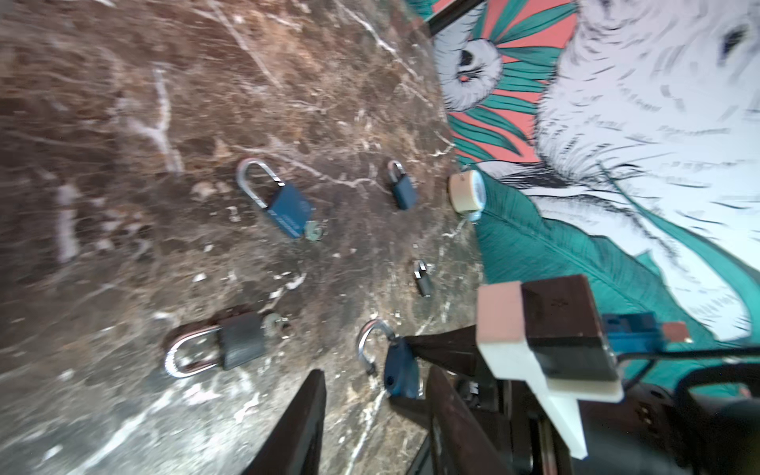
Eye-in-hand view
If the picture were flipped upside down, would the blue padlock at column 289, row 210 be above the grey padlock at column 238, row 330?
No
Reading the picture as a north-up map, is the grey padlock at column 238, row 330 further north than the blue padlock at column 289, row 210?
No
